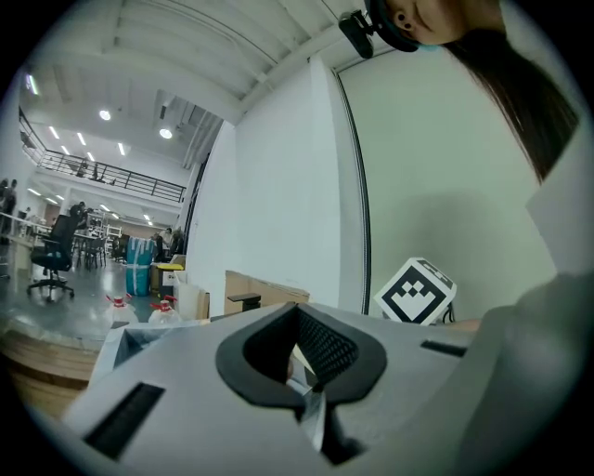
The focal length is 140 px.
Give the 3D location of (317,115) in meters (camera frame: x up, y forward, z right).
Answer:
(0.512, 0.485, 0.091)

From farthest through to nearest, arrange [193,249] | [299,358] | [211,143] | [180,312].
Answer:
[211,143], [193,249], [180,312], [299,358]

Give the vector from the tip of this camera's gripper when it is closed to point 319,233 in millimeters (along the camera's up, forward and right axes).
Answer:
(59, 290, 59)

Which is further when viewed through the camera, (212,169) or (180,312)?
(212,169)

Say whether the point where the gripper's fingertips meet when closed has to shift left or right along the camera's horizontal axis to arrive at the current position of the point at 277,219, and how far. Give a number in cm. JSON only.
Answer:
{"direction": "left", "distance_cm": 8.3}

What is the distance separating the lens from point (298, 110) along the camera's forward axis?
684 mm

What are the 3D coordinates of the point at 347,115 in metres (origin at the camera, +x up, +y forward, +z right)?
(0.695, 0.636, 0.296)

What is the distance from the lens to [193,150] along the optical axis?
4.478m

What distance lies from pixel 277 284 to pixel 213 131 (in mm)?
5823

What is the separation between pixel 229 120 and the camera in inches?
53.03

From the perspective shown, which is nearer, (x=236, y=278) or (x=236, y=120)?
(x=236, y=278)

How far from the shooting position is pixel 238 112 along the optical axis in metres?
1.313

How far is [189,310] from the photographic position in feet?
3.306

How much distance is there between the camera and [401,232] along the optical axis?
43.9 cm

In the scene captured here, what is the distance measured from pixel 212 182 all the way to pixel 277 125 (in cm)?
123.2

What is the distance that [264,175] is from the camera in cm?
71.9

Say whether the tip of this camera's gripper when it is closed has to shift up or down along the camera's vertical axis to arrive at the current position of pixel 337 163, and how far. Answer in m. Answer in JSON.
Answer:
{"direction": "up", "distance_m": 0.278}

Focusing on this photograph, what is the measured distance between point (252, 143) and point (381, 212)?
3.388ft

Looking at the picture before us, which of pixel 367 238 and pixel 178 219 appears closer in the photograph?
pixel 367 238

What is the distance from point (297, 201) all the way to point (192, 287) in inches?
50.55

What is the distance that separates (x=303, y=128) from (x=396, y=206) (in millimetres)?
574

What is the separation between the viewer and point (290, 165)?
0.583 metres

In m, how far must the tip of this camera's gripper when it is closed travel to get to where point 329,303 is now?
0.272

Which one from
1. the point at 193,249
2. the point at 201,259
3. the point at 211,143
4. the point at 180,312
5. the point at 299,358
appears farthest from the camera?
the point at 211,143

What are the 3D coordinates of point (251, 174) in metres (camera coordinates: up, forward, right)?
(0.395, 0.835, -0.286)

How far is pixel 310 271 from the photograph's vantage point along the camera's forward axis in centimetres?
39.9

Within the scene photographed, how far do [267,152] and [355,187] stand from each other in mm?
574
